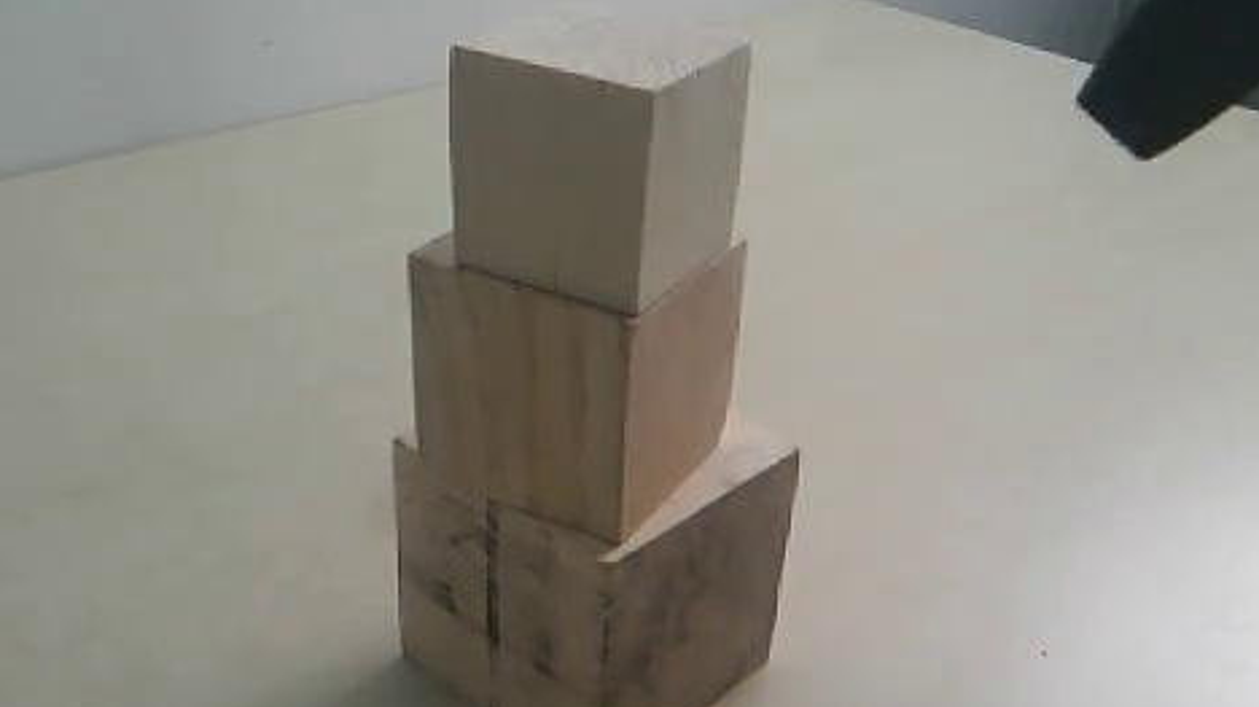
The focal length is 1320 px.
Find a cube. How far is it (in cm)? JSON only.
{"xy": [595, 125], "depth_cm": 26.8}
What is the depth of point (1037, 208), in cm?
73.3
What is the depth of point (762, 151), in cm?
77.5
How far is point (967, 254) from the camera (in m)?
0.675
